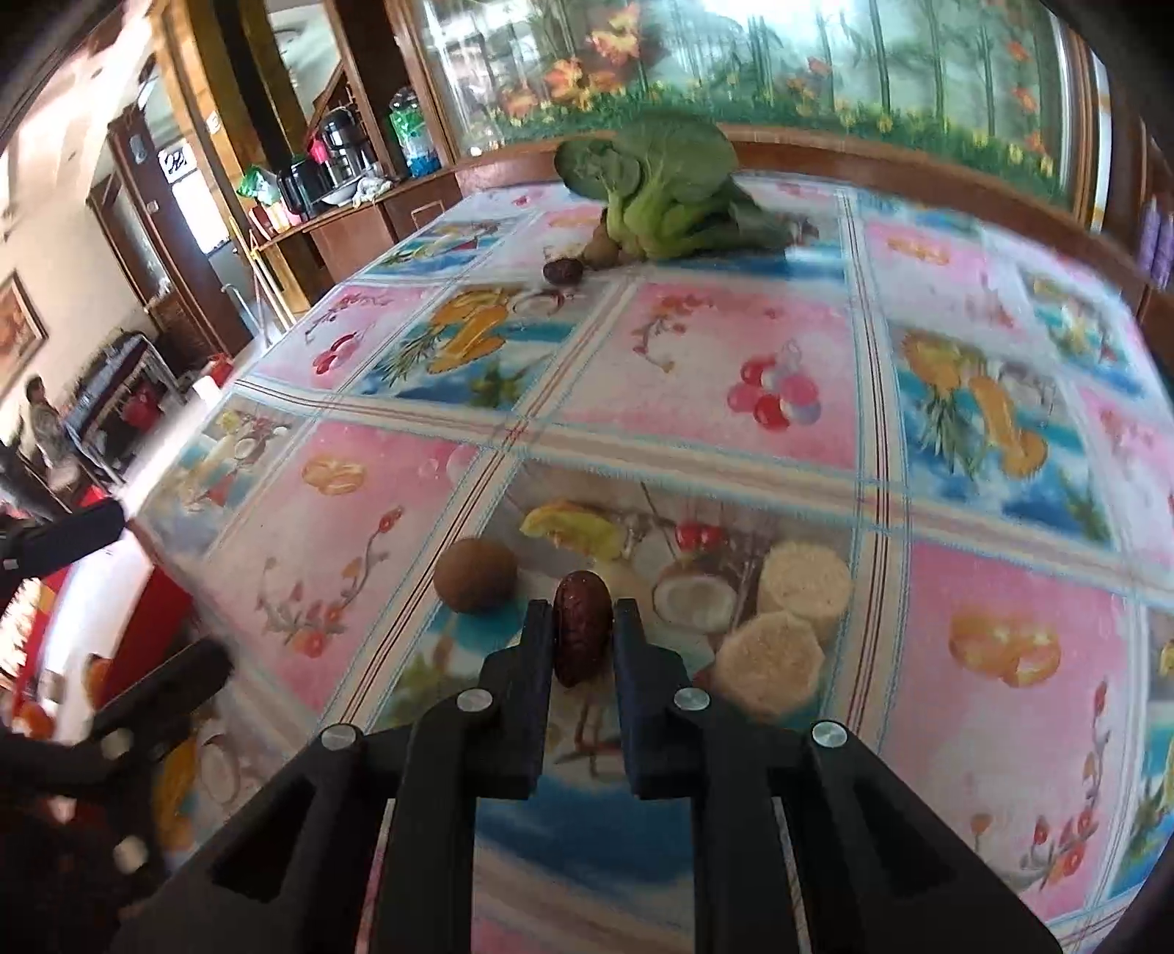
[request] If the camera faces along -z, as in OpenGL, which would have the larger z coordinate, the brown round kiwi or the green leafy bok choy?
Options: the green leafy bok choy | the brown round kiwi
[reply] the brown round kiwi
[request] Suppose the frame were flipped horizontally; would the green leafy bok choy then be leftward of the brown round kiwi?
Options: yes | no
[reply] yes
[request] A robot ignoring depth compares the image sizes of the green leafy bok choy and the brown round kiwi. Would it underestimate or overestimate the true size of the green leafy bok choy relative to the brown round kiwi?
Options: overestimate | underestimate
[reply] underestimate
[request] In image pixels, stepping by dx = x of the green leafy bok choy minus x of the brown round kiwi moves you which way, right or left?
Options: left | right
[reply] right
